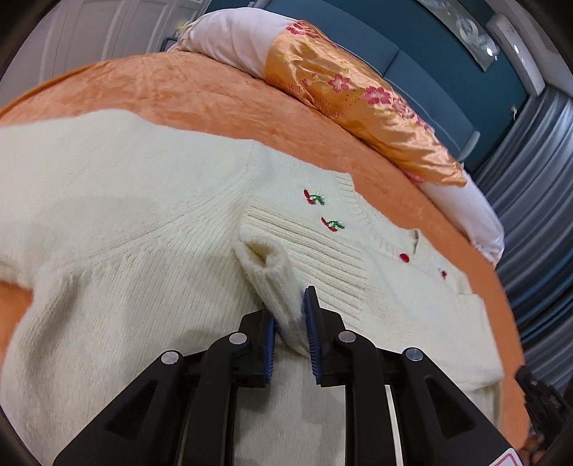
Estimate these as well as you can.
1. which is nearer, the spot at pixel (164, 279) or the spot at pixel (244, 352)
The spot at pixel (244, 352)
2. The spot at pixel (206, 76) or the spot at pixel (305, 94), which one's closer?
The spot at pixel (206, 76)
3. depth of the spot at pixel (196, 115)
Around 21 centimeters
